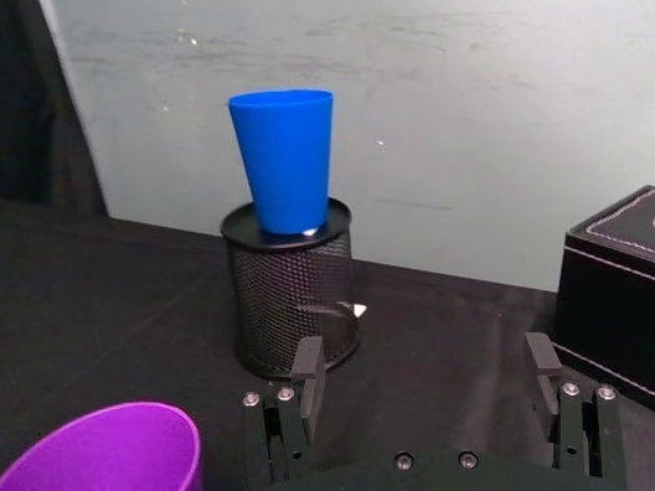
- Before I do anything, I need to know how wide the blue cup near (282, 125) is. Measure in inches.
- That'd be about 2.0 inches.
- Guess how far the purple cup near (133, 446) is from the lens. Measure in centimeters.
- The camera is 19.0 centimeters from the purple cup near (133, 446).
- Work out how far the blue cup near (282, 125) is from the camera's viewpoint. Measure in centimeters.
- I'd say 27.4 centimeters.
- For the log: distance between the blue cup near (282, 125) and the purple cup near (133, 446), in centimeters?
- Somewhere around 16.7 centimeters.
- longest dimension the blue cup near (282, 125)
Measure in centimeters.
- around 9.4 centimeters
